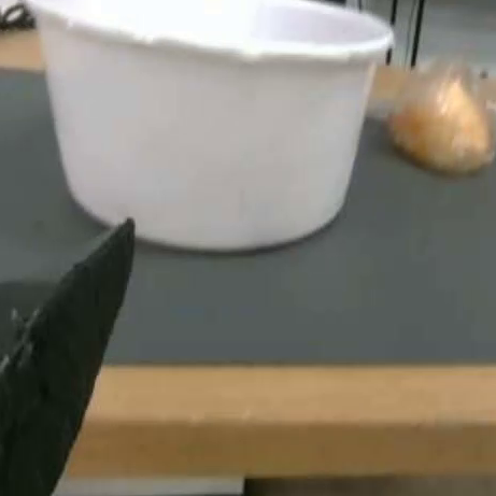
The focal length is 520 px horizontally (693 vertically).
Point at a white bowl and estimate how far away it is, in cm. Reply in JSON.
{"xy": [209, 99], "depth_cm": 25.9}
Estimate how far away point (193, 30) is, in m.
0.439
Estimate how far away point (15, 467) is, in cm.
7.8
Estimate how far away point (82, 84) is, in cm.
26.8
